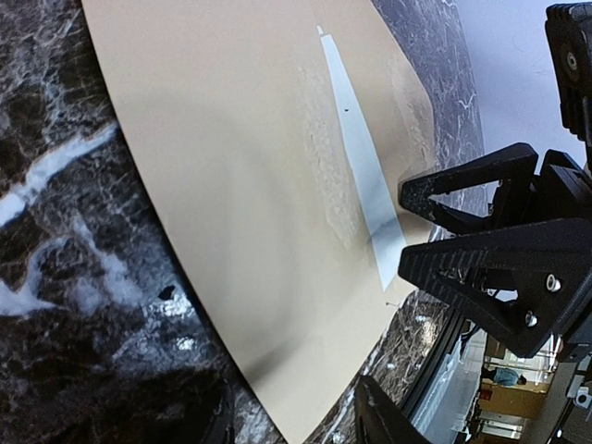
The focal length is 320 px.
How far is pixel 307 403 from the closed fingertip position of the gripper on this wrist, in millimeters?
42

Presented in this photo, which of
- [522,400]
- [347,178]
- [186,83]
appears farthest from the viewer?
[522,400]

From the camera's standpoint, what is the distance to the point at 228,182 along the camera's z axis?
0.09 metres

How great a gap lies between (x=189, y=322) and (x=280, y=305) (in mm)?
36

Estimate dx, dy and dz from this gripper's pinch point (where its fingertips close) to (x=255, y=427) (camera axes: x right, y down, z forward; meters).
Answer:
(-0.015, 0.024, 0.012)

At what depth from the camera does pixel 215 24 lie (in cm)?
8.4

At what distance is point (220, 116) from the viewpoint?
88 mm

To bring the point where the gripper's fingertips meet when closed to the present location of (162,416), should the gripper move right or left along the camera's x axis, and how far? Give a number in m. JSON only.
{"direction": "left", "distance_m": 0.039}

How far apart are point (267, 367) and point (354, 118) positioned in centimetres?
11.4

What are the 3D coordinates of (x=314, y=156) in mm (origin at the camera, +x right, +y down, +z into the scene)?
(10, -26, 121)

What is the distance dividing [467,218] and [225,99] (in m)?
0.15

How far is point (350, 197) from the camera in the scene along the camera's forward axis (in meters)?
0.14

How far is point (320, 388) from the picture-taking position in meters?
0.13

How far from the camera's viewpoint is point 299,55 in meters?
0.11

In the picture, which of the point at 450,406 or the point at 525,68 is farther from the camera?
the point at 525,68

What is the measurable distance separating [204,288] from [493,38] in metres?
0.67

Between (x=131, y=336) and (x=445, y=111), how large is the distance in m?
0.33

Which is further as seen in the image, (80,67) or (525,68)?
(525,68)

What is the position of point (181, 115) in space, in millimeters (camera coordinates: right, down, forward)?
(-28, -29, 79)

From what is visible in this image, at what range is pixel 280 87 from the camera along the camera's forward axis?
10.7 cm

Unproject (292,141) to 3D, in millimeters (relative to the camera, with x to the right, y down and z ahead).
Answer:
(2, -29, 112)

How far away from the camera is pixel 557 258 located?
0.08m

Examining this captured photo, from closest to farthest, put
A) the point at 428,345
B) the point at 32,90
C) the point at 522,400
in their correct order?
the point at 32,90 < the point at 428,345 < the point at 522,400

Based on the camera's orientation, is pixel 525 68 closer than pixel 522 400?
Yes

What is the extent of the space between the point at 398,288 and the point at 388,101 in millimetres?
115

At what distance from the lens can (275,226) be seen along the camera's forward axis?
0.11m

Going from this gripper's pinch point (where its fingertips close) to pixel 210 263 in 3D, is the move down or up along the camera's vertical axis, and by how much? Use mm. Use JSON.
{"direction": "up", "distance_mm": 43}
